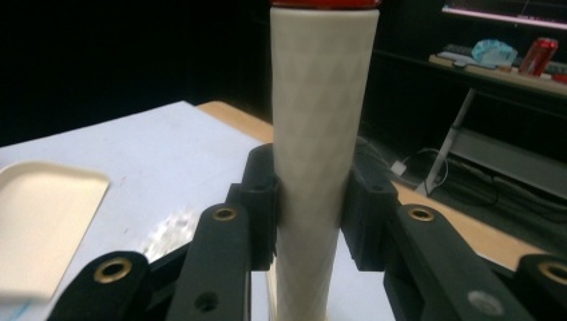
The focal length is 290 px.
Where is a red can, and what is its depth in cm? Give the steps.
Position in the image: (538, 56)
Opposite edges: (529, 52), (547, 62)
Apparent span = √((547 - 529)² + (62 - 52)²) = 21 px
True span ≈ 6.1 cm
Distance from the camera = focal length × true span / apparent span = 290 × 6.1 / 21 = 84.2 cm
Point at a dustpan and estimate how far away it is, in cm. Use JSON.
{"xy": [40, 221], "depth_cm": 33.4}
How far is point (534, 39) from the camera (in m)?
1.186
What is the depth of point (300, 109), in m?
0.072
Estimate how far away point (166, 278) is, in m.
0.066
